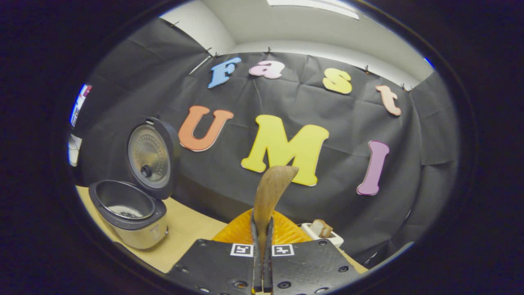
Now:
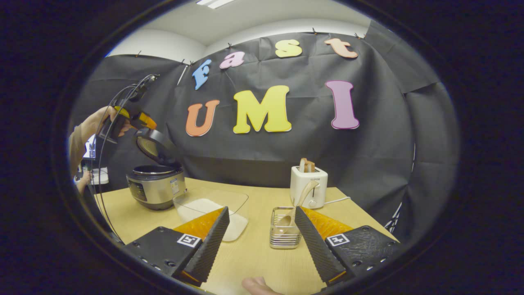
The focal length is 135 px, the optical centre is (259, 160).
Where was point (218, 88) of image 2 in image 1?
[237, 97]
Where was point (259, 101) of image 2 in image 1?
[288, 138]
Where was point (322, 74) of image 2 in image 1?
[365, 127]
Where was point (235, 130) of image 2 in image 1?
[244, 163]
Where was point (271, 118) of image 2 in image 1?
[296, 165]
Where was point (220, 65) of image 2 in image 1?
[250, 70]
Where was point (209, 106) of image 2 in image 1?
[218, 117]
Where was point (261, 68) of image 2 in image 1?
[300, 94]
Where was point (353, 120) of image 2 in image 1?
[375, 187]
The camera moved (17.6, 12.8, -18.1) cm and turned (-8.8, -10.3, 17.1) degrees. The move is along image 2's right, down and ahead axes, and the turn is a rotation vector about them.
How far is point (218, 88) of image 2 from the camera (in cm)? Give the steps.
Match in image 1: (237, 97)
Lens distortion: too large to triangulate
Depth ≈ 82.5 cm
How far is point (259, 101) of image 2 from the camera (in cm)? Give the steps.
Match in image 1: (288, 138)
Lens distortion: too large to triangulate
Depth ≈ 72.5 cm
